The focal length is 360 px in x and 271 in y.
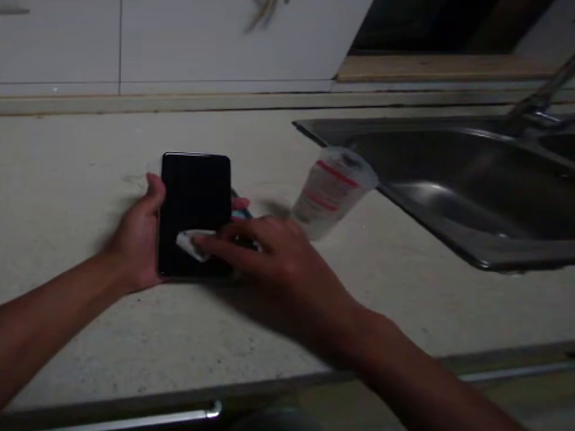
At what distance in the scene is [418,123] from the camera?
2.949ft

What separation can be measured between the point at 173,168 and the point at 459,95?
0.870 meters

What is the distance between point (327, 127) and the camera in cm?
77.7

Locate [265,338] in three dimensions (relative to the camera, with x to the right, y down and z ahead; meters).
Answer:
(-0.025, 0.136, 0.363)

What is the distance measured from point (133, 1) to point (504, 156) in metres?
0.837

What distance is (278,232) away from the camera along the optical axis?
1.138 ft

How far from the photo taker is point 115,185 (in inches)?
18.11

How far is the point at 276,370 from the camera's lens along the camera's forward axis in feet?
1.127

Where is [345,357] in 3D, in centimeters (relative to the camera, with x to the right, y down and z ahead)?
(3.3, 13.7, 35.0)

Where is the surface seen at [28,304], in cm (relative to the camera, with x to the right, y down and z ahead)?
(-19.1, 9.8, 25.4)

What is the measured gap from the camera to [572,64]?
2.630 feet

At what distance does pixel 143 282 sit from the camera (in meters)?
0.328

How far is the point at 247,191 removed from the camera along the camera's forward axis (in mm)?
531

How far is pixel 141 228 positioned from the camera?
316 millimetres

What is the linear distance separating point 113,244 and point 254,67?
54.6cm

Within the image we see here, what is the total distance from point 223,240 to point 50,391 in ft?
0.659

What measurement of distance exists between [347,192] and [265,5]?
469 millimetres

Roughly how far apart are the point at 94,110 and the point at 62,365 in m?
0.552
